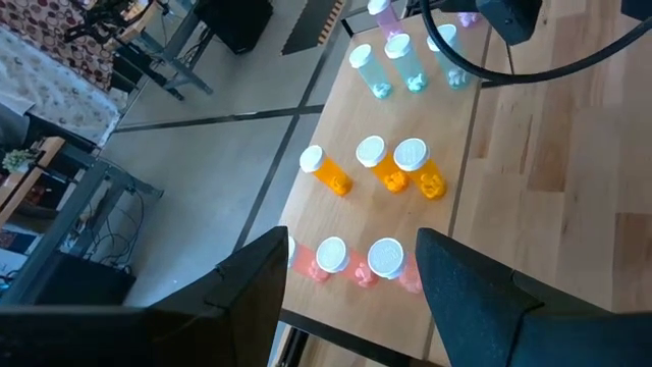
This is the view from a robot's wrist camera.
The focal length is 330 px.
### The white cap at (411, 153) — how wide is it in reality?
2.6 cm

